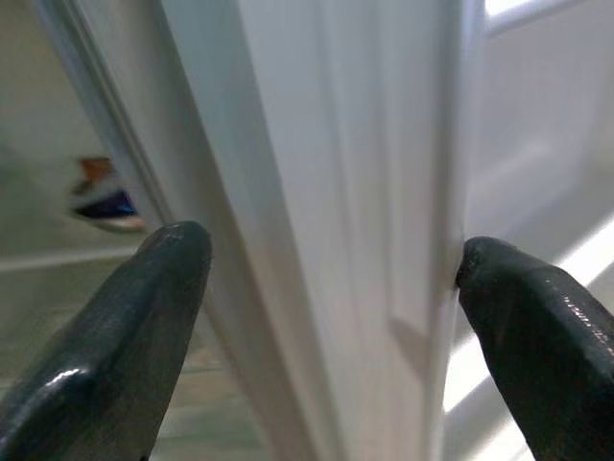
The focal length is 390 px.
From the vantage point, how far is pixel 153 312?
0.065 meters

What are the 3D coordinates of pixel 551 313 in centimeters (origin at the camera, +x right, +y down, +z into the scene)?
(4.2, 1.5, 6.6)

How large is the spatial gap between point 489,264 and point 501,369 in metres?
0.022

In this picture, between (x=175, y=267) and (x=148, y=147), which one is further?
(x=148, y=147)

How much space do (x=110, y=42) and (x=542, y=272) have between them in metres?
0.119

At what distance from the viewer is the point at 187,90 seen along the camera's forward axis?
10.8 centimetres

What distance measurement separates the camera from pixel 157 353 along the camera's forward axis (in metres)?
0.068

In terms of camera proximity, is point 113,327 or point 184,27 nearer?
point 113,327

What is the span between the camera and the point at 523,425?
0.072m

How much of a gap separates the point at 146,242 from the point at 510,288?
0.081 m

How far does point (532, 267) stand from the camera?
0.242ft

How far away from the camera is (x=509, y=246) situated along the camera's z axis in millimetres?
89

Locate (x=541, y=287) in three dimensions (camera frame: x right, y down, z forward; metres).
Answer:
(0.042, 0.011, 0.069)

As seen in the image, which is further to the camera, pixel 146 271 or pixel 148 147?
pixel 148 147

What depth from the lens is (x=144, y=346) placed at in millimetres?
62

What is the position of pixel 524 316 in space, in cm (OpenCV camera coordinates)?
(4.1, 1.7, 7.2)

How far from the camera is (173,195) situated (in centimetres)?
12.9

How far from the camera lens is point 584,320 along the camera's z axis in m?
0.062

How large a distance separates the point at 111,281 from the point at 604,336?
0.277 ft

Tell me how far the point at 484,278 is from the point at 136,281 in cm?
7.4

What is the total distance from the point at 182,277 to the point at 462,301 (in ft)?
0.223
